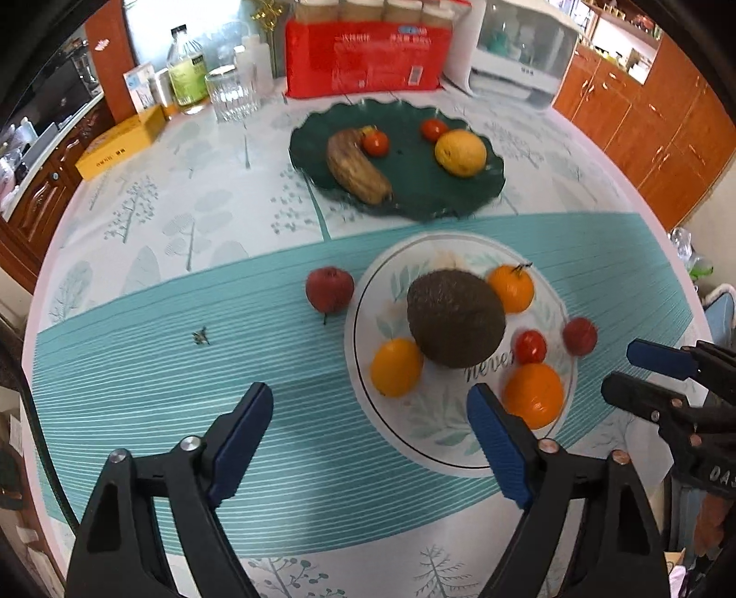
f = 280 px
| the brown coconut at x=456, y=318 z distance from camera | 15.2 centimetres |
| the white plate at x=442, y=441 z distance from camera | 17.1 centimetres |
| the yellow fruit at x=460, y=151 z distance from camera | 24.4 centimetres |
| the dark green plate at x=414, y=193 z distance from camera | 25.7 centimetres |
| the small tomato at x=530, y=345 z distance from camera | 18.2 centimetres |
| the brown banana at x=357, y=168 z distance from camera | 21.2 centimetres |
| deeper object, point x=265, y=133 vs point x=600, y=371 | point x=265, y=133 |
